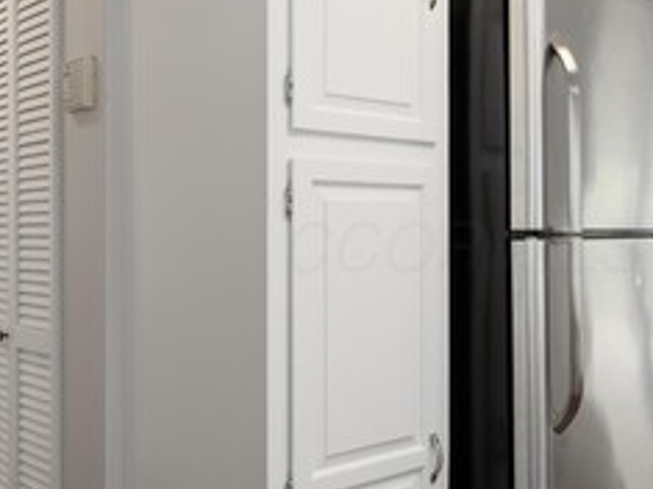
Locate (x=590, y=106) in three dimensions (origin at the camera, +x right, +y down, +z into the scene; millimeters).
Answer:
(592, -307, 1884)

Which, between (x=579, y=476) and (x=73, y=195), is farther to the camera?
(x=73, y=195)

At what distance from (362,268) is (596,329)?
558 mm

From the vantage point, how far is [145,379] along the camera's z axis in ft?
6.67

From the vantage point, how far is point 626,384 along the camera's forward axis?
1.95 meters

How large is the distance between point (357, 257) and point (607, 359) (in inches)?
25.0

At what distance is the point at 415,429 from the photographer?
1.86 meters

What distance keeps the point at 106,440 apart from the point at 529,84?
4.10 ft

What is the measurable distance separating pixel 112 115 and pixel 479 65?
0.85 metres

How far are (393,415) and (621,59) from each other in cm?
97

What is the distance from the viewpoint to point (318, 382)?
1.70 meters

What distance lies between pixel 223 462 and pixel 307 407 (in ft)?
0.70

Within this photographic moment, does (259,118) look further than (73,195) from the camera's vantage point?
No

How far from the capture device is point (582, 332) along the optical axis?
185cm

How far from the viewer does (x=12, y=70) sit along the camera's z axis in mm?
2603

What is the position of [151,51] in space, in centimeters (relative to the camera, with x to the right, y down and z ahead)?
(-37, -42, 200)

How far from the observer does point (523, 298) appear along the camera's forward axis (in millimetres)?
1827

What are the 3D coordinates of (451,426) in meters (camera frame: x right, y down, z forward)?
(0.30, 0.42, 2.01)

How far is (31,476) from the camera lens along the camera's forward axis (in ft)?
8.32

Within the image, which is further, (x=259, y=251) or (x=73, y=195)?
(x=73, y=195)

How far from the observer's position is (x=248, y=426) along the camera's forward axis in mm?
1681
